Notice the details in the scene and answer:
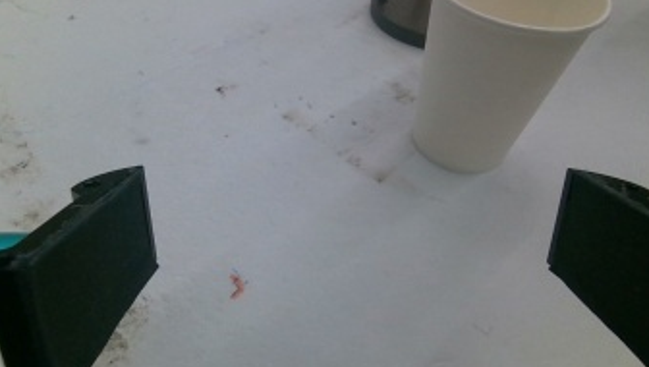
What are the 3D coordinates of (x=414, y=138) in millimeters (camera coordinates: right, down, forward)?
(51, -26, 241)

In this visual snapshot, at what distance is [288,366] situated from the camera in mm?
159

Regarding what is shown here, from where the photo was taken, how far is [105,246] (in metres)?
0.07

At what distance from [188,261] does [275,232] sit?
4.1 centimetres

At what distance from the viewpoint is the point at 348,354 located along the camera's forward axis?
6.43 inches

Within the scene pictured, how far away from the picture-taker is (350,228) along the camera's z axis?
20.1 centimetres

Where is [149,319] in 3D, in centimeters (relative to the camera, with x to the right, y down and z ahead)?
(-7.0, 5.5, 16.7)

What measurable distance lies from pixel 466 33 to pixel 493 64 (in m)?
0.02

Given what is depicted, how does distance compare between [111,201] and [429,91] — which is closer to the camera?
[111,201]

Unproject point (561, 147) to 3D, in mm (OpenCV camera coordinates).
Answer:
(138, -21, 246)

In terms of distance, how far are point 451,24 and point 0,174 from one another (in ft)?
0.76

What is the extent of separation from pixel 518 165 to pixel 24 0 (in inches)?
15.30

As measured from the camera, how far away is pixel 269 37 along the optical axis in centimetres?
30.8

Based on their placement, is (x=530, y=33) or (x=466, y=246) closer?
(x=530, y=33)

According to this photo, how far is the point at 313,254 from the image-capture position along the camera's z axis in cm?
19.1

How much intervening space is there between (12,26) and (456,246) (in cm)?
34.7

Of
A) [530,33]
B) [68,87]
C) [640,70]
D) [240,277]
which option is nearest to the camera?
[530,33]

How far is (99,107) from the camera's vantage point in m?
0.25

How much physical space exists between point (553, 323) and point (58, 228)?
18.4 centimetres

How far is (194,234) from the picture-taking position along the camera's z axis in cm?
19.4

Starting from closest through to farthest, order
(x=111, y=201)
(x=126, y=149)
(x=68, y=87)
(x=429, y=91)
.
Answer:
(x=111, y=201) → (x=429, y=91) → (x=126, y=149) → (x=68, y=87)

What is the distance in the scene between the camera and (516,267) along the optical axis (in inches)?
7.58

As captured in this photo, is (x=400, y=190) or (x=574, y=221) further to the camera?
(x=400, y=190)
